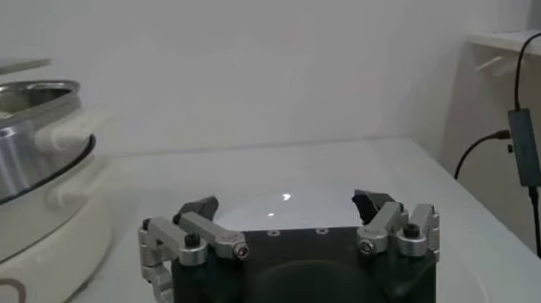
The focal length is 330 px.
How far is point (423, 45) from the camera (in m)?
0.707
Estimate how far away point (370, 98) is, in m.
0.745
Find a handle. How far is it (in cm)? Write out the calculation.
Location: (65, 132)
Edge pixels: (36, 146), (107, 113)
Size in the image = √((107 - 36)² + (146 - 113)²) = 78 px
Physical size ≈ 8.4 cm
Depth = focal length · physical size / size in the image = 330 · 8.4 / 78 = 35.5 cm
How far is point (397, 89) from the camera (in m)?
0.740
